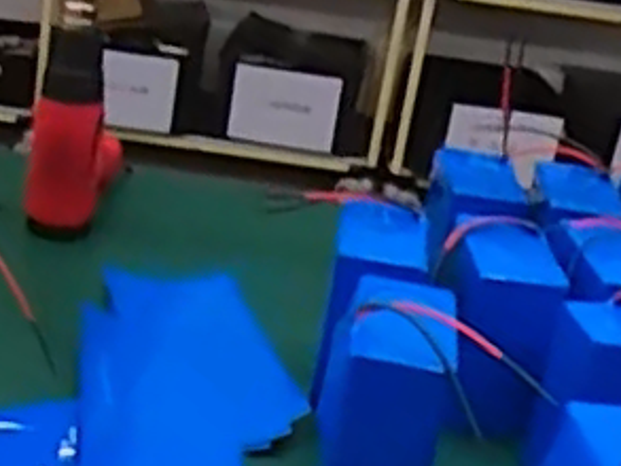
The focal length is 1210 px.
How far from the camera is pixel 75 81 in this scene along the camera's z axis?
3.888 feet

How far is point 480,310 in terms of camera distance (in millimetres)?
988

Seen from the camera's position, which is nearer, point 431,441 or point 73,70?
point 431,441

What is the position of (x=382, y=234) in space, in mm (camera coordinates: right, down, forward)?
(59, 1, 1012)

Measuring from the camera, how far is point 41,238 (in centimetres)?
125.7

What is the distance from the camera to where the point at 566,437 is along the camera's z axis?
77.5 centimetres

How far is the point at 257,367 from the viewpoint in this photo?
1163 millimetres

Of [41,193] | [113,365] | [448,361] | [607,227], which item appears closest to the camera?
[448,361]

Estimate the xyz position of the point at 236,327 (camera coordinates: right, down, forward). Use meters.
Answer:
(-0.073, 0.093, 1.193)

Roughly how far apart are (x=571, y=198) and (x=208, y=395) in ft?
1.387

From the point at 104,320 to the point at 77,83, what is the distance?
0.281 meters

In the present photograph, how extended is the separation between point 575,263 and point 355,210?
18.9 cm

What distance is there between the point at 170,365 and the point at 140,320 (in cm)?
5.8

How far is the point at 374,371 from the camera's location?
819 millimetres

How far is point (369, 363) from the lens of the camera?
0.816 metres

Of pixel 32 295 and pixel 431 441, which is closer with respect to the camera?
pixel 431 441

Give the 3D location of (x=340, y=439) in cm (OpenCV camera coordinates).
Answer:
(2.0, 14.1, 82.8)

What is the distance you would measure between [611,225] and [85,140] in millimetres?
526

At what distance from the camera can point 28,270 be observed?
4.086 feet

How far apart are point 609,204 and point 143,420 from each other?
52.4 centimetres

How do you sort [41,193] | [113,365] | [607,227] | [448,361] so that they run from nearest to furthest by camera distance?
[448,361] → [113,365] → [607,227] → [41,193]

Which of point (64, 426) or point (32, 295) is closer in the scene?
point (64, 426)

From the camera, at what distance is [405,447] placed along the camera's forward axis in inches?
32.89
